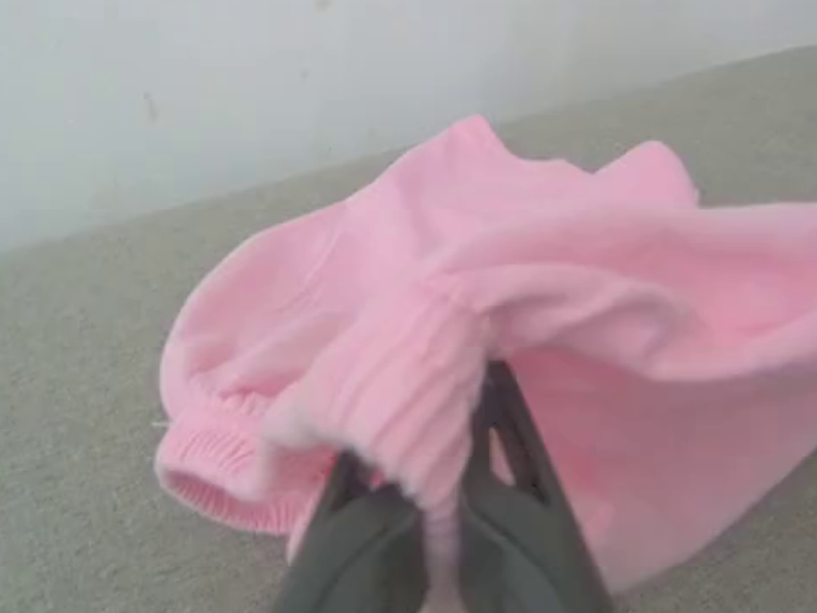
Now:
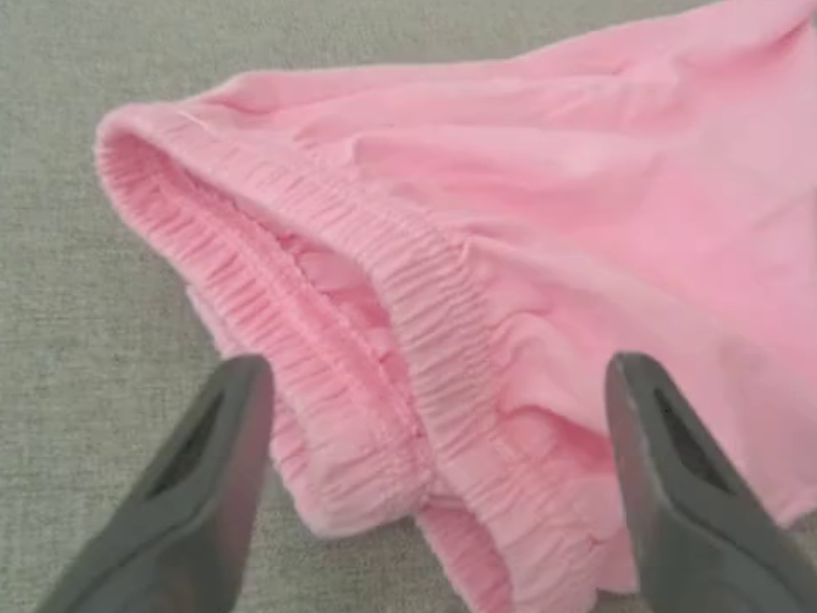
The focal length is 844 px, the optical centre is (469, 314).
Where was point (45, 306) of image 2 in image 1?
out of view
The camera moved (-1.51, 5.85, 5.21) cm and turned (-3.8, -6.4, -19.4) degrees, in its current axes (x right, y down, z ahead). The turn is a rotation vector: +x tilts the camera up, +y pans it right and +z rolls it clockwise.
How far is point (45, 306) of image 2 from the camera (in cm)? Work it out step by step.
In image 1: out of view, so can't triangulate
Depth by eye ≈ 19.4 cm
